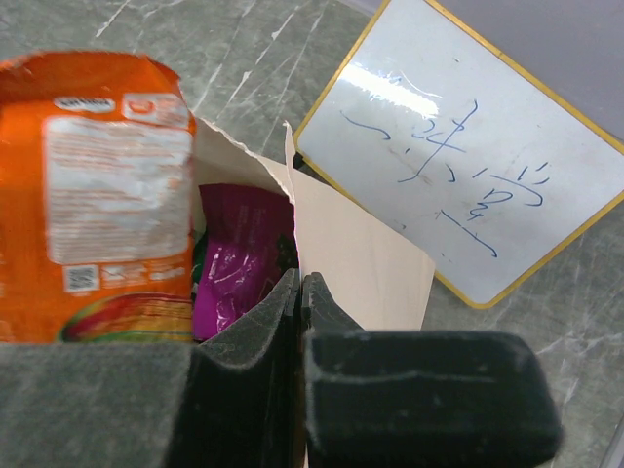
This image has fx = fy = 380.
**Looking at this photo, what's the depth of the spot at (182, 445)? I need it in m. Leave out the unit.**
0.03

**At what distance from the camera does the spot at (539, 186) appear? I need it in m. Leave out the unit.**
0.38

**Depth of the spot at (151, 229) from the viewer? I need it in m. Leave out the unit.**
0.17

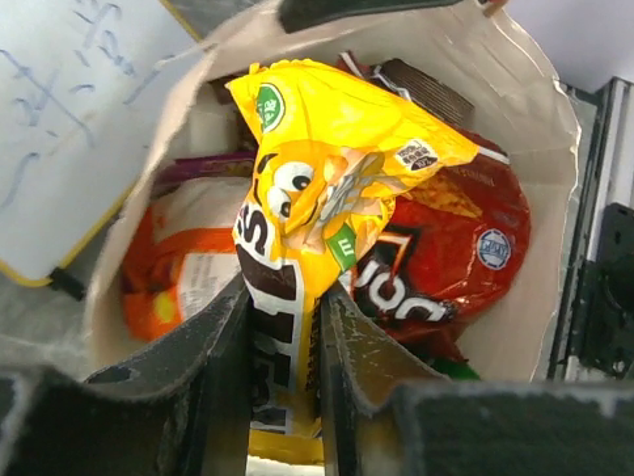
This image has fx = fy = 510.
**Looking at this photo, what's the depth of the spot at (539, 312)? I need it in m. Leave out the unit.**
0.26

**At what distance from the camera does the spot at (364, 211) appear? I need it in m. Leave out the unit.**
0.13

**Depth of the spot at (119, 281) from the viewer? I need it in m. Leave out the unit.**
0.30

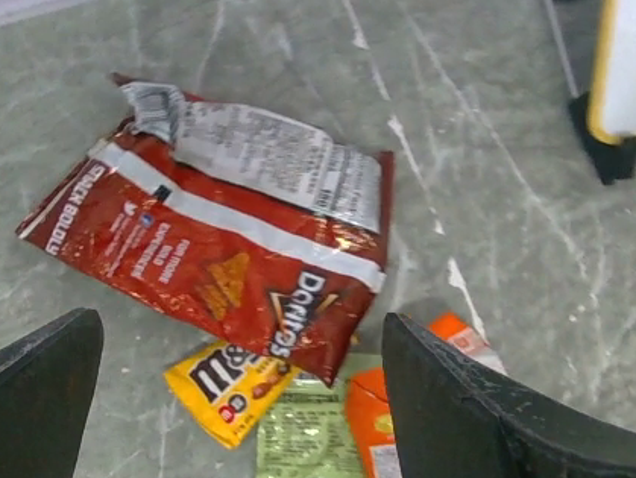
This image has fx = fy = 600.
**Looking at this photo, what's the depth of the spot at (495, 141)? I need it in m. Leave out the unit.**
0.47

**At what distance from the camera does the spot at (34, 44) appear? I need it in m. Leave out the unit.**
0.42

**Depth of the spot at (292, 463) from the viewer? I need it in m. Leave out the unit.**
0.38

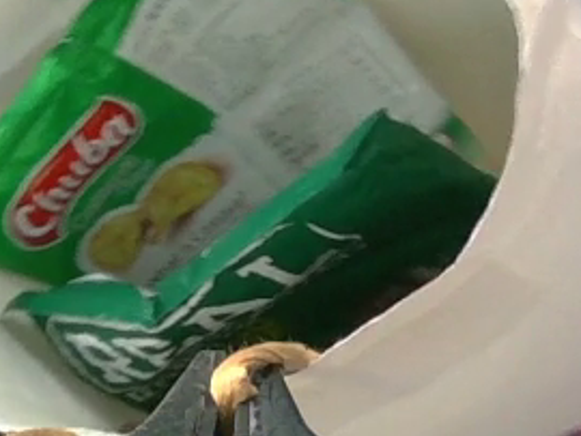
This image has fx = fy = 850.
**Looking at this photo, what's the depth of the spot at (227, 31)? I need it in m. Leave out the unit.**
0.33

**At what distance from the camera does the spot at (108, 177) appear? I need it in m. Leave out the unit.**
0.34

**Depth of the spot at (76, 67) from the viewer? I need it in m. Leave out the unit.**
0.32

